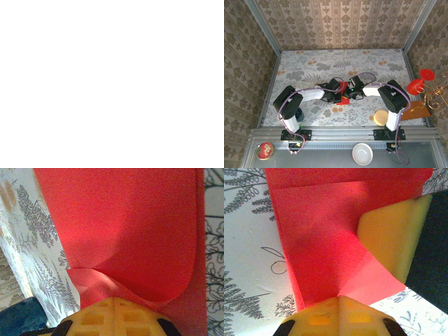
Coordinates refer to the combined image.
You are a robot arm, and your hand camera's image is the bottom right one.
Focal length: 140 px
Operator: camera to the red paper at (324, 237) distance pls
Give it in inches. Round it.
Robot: Depth: 3 inches.
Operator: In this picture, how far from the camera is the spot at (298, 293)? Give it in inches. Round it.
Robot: Somewhere near 3 inches.
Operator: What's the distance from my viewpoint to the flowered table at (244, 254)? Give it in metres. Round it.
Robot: 0.07 metres, roughly.
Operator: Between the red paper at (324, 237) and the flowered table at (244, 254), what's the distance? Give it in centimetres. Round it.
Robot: About 4 centimetres, straight-line.
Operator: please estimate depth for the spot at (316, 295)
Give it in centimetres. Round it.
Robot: About 9 centimetres.
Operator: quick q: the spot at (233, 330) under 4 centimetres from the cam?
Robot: nope
